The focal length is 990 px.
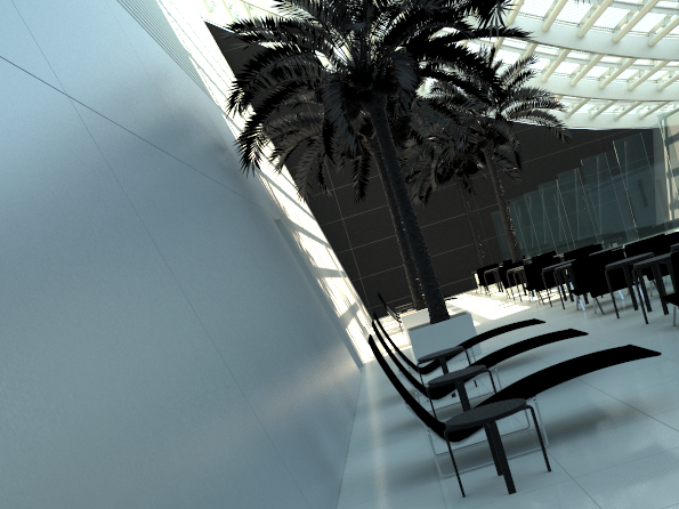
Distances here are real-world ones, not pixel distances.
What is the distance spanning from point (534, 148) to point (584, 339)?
2812 centimetres

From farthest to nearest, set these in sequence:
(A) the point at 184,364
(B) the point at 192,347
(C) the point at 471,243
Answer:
(C) the point at 471,243 → (B) the point at 192,347 → (A) the point at 184,364

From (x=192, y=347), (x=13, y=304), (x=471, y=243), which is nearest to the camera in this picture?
(x=13, y=304)

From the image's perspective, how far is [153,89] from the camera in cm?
1123

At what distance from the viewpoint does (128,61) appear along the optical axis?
10507 mm

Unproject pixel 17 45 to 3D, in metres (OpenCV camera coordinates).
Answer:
(-1.82, -1.16, 5.97)

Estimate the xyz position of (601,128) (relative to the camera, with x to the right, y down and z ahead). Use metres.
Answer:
(10.27, -4.86, 39.82)

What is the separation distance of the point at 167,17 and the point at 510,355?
42.1 ft

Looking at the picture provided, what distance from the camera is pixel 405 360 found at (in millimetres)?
12419

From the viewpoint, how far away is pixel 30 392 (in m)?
3.18

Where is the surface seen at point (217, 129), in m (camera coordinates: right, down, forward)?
(-1.98, -1.99, 16.83)

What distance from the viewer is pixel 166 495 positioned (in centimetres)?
382

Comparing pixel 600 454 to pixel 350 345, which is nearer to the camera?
pixel 600 454

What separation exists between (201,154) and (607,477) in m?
7.58

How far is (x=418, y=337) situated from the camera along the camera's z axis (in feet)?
49.8

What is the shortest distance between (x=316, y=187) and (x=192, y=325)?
34.6 metres

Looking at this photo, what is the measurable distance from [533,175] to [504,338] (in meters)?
24.7

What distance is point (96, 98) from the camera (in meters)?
7.46

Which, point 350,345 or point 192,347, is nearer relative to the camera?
point 192,347

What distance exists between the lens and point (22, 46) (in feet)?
19.9

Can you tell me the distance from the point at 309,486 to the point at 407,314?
1454 centimetres

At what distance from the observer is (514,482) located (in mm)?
6478
